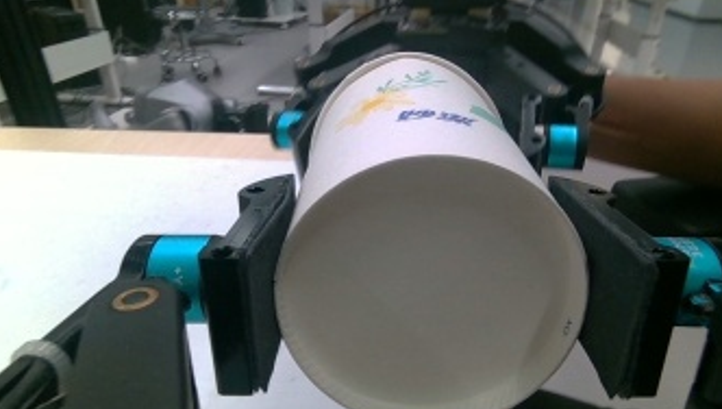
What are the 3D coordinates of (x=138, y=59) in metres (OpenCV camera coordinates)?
(-1.461, -0.950, 3.129)

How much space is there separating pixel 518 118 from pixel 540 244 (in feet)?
0.372

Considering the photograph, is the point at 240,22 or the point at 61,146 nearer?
the point at 61,146

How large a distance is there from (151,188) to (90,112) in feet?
7.073

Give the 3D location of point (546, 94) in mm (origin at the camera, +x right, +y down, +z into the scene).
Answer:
(67, -40, 167)

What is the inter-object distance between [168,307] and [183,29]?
12.948 ft

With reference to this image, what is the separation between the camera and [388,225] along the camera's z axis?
0.245 ft

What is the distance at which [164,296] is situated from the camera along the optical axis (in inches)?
2.69

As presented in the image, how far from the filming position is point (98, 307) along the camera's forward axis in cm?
6.4

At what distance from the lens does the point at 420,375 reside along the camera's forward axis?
8.2cm

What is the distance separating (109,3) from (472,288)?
3.852 meters

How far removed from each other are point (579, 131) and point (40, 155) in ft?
1.776

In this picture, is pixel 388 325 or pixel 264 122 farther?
pixel 264 122

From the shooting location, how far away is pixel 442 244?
76mm

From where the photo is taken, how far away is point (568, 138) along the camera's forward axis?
0.492 feet

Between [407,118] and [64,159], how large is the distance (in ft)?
1.692

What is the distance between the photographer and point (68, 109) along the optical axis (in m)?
2.325

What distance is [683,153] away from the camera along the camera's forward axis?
289 mm

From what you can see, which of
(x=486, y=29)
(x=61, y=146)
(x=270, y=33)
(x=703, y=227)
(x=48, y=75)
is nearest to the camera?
(x=486, y=29)

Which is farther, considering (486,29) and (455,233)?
(486,29)

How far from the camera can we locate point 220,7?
4256mm

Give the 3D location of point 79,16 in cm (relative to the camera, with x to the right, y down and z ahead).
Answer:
(-136.3, -91.2, 231.2)

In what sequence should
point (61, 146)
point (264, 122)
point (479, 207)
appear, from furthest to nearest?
1. point (264, 122)
2. point (61, 146)
3. point (479, 207)
